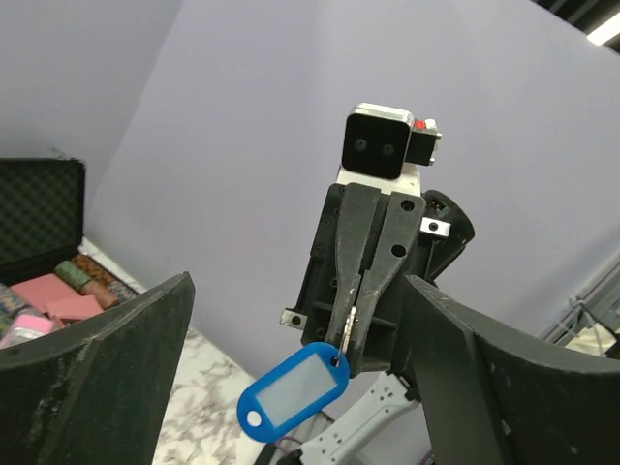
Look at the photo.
Measured from the camera, the blue tag at (306, 382) is 14 cm away.
